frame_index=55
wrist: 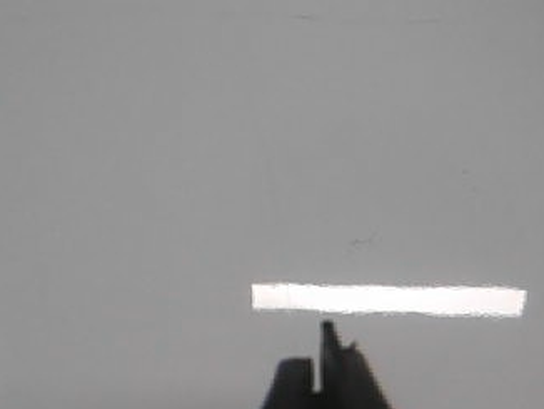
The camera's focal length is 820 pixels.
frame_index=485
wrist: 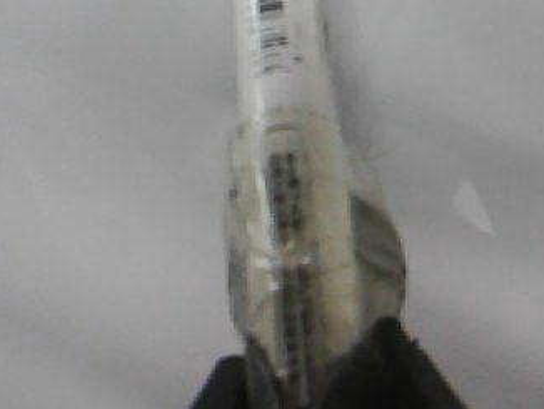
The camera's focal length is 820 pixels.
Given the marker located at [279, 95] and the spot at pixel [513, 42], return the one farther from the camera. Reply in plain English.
The spot at pixel [513, 42] sits farther back.
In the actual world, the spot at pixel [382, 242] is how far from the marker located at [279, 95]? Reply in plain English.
Approximately 78 millimeters.
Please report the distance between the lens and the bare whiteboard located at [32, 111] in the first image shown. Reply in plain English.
Looks like 356 millimeters.
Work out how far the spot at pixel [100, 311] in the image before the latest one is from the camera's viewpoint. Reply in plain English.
Somewhere near 339 millimeters.
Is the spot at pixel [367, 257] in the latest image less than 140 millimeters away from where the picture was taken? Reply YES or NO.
NO
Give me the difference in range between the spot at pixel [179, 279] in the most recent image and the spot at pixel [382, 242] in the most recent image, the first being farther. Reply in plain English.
By about 45 millimeters.
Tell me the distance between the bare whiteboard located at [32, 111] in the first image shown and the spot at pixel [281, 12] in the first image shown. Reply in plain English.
115 millimeters or so.
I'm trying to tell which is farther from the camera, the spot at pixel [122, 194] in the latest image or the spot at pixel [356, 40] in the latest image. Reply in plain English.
the spot at pixel [122, 194] in the latest image
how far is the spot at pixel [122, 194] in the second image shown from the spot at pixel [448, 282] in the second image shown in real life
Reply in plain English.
roughly 89 millimeters
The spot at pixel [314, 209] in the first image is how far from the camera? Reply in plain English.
About 342 millimeters from the camera.
